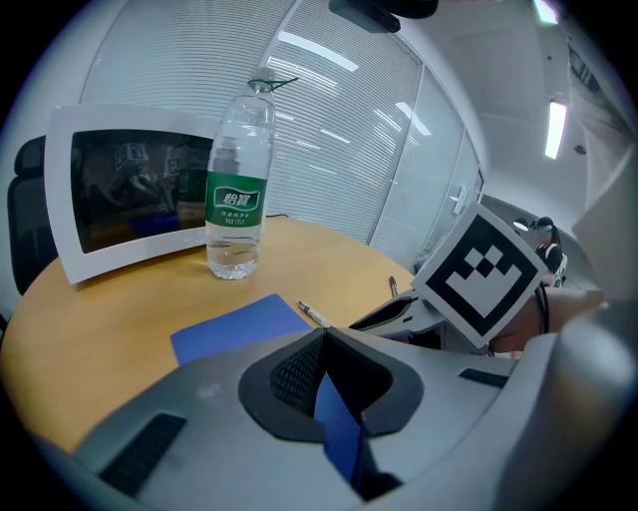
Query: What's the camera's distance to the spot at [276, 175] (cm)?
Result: 72.1 centimeters
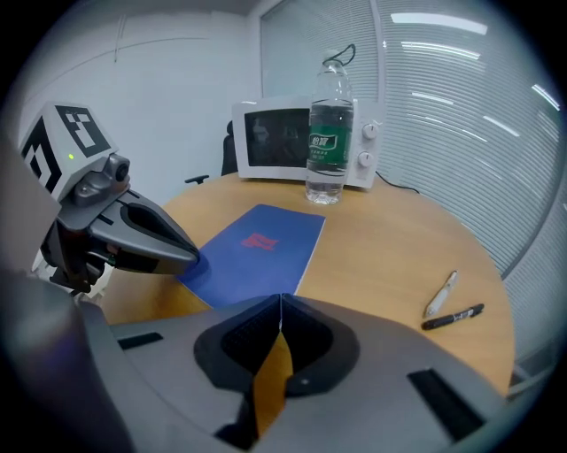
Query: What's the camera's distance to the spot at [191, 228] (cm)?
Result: 21.9 centimeters
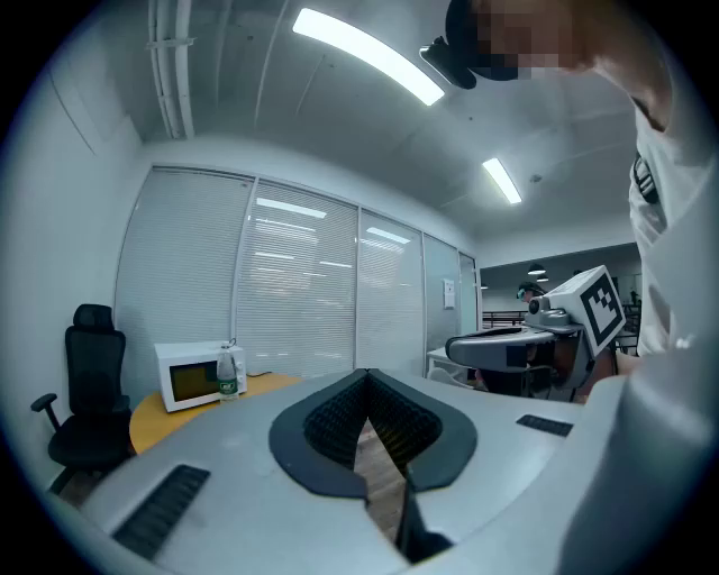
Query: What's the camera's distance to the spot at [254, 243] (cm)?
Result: 125.4 centimeters
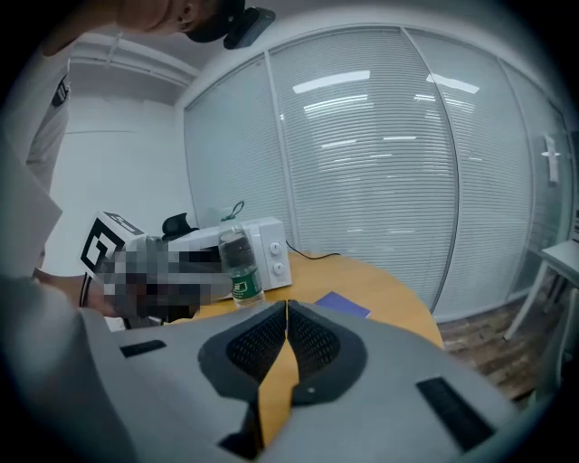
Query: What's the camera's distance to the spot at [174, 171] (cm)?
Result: 111.5 centimeters
